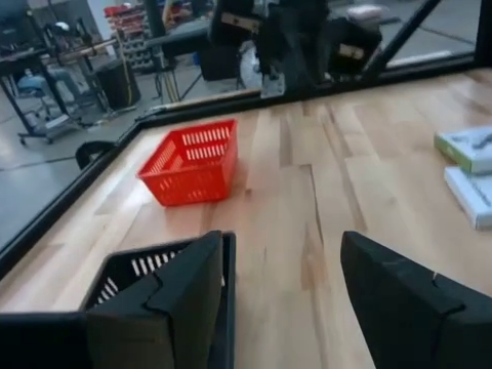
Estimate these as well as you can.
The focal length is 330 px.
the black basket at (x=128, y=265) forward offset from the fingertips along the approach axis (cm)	14.0
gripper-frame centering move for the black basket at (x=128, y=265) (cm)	left 11.4, down 10.0
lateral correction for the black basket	left
